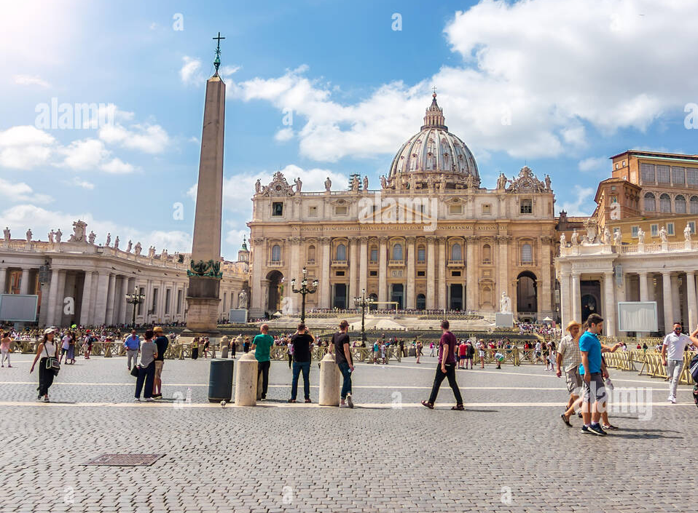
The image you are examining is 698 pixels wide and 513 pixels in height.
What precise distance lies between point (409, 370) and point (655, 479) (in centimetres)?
1545

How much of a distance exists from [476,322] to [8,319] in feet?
118

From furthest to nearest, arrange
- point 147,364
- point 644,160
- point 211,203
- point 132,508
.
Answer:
point 644,160 > point 211,203 > point 147,364 > point 132,508

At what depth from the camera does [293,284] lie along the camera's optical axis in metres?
36.8

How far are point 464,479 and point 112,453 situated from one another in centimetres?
393

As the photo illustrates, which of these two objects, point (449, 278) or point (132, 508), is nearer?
point (132, 508)

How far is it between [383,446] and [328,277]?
66385 mm

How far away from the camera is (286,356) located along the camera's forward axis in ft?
81.4

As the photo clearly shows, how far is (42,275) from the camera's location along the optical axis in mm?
50706

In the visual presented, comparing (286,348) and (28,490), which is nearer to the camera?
(28,490)

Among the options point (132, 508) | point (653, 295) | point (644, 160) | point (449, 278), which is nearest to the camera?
point (132, 508)

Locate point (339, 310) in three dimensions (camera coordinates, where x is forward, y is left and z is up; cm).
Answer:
(6539, 103, -609)

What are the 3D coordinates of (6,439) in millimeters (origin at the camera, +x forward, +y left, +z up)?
(7514, 4203, -2260)

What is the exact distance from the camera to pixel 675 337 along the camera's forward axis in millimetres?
11161

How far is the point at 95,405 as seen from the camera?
34.7ft

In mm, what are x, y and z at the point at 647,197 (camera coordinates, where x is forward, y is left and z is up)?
(55041, -29836, 5893)

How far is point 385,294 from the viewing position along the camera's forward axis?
71.8 m

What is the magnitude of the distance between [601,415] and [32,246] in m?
54.8

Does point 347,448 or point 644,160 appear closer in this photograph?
point 347,448

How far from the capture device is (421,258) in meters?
72.2

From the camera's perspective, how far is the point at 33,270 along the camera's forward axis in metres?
53.3

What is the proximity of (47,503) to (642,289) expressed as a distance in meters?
37.9

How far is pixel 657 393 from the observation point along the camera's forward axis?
41.1 feet
